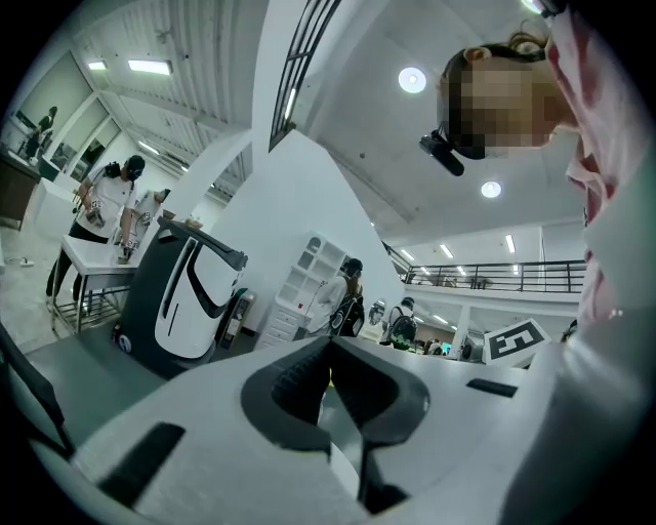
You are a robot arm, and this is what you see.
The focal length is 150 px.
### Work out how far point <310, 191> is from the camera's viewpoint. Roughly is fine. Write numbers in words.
Two hundred fifty-five centimetres

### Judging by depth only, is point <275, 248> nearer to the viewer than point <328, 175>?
Yes

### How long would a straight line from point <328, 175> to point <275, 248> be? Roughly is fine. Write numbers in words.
One hundred seventy-one centimetres

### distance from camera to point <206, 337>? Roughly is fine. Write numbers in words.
Eighty-seven centimetres

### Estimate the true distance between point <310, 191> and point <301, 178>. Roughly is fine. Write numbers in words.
Twenty-seven centimetres

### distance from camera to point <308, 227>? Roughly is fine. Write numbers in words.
Two hundred forty-eight centimetres

